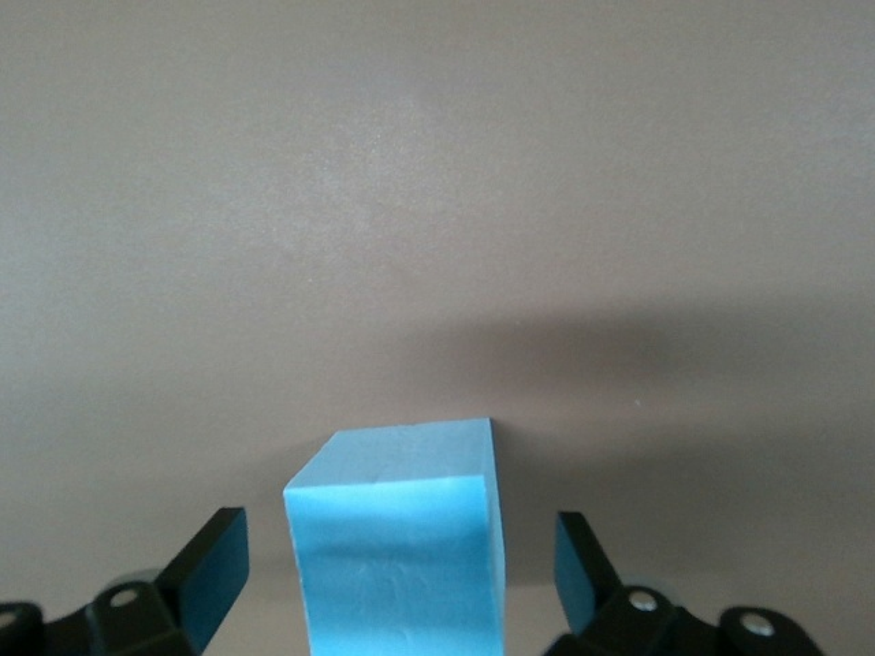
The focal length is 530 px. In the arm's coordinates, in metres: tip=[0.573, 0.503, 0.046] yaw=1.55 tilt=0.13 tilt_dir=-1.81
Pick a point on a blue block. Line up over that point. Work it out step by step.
Blue block: pixel (397, 548)
Spot straight below the gripper: (406, 522)
Gap right in the image ≈ 0.001 m
Gap up in the image ≈ 0.001 m
Image right, in the arm's axes = (cos(yaw), sin(yaw)) = (cos(1.55), sin(1.55)) = (0.021, 1.000)
Image up, in the arm's axes = (-sin(yaw), cos(yaw)) = (-1.000, 0.021)
Move = gap right · image right + gap up · image up = 0.001 · (0.021, 1.000) + 0.001 · (-1.000, 0.021) = (-0.001, 0.001) m
Goal = tip + move = (0.573, 0.503) + (-0.001, 0.001) = (0.572, 0.504) m
Length of the move = √((-0.001)² + 0.001²) = 0.001 m
Lined up already (within 0.02 m)? 0.001 < 0.02, so yes
